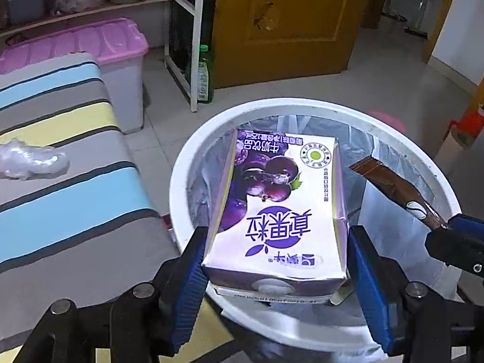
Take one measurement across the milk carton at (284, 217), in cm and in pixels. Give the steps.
True size: about 5.1 cm
Endpoints: (213, 211), (346, 223)
Size in pixels = sqrt((346 - 213)^2 + (223 - 211)^2) = 134 px
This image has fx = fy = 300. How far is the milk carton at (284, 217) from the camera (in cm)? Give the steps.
Distance from the camera = focal length * true size / size in pixels = 300 * 5.1 / 134 = 11.4 cm
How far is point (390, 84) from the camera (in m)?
1.714
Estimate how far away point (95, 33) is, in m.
0.806
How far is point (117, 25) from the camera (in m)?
0.867
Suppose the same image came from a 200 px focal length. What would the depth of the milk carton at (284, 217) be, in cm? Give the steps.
Distance from the camera = focal length * true size / size in pixels = 200 * 5.1 / 134 = 7.6 cm
